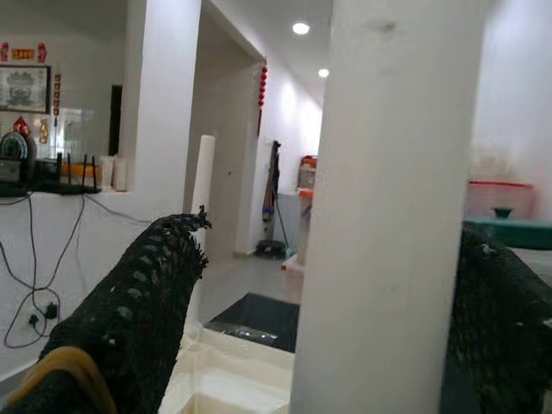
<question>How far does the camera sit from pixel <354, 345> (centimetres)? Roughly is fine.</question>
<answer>The depth is 7cm.</answer>
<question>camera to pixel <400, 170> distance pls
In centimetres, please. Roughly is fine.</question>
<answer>Estimated at 6cm.</answer>
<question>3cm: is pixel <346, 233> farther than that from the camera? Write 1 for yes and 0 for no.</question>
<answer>1</answer>
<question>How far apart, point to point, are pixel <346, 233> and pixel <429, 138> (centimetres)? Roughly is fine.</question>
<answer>Around 2cm, point to point.</answer>
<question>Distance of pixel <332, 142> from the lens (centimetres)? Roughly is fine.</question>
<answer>Roughly 7cm.</answer>
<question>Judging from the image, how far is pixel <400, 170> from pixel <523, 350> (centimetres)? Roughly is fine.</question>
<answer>Roughly 4cm in a straight line.</answer>
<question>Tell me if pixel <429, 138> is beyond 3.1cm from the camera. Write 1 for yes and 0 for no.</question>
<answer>1</answer>
